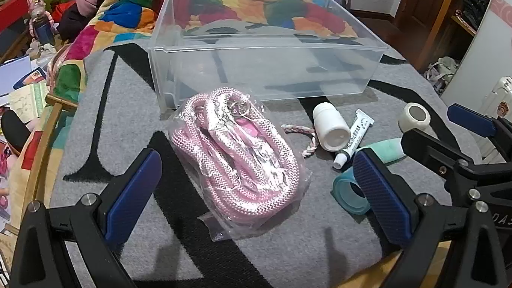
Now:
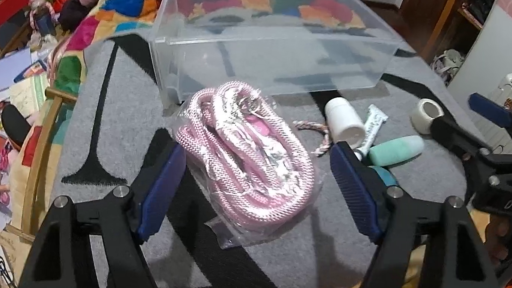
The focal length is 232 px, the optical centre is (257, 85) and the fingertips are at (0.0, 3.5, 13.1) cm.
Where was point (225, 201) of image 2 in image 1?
[216, 197]
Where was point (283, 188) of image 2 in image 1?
[270, 184]
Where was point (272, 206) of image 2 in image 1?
[260, 201]
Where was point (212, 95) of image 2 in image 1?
[205, 100]
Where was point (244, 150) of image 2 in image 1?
[234, 149]
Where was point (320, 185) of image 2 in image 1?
[306, 183]
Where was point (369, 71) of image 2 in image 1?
[357, 78]
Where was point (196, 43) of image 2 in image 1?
[192, 51]
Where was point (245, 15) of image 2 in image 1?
[240, 27]
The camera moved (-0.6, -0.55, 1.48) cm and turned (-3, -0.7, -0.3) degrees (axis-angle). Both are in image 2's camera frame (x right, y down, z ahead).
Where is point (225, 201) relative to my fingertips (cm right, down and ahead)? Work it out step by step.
Match in image 1: (216, 197)
Lens distortion: large, but it mostly cancels out here
Corrected for the turn = (216, 197) rotated by (3, 0.7, 0.3) degrees = (219, 182)
Shift in y = 182 - 201 = -19 px
Pixels from centre = 182 - 85 = 97 px
Depth = (focal length · move down - pixels from centre · move ahead) / shift = (232 · (-0.55) - 97 · 1.48) / (-19) = (-127.6 - 143.56) / (-19) = -271.16 / (-19) = 14.3 cm
Right of the camera ≈ -2.2 cm
Down from the camera ≈ 8.0 cm
Offset = (right, down, depth) - fingertips = (-2.2, 8.0, 14.3) - (0.0, 3.5, 13.1) = (-2.2, 4.5, 1.2) cm
Is that point where the fingertips would close? no
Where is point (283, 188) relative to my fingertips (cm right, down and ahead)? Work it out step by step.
Match in image 1: (270, 184)
Lens distortion: small
Corrected for the turn = (270, 184) rotated by (3, 0.7, 0.3) degrees = (272, 170)
Shift in y = 170 - 188 = -18 px
Pixels from centre = 170 - 85 = 85 px
Depth = (focal length · move down - pixels from centre · move ahead) / shift = (232 · (-0.55) - 85 · 1.48) / (-18) = (-127.6 - 125.8) / (-18) = -253.4 / (-18) = 14.1 cm
Right of the camera ≈ 1.7 cm
Down from the camera ≈ 6.8 cm
Offset = (right, down, depth) - fingertips = (1.7, 6.8, 14.1) - (0.0, 3.5, 13.1) = (1.7, 3.3, 1.0) cm
Is that point where the fingertips would close? no
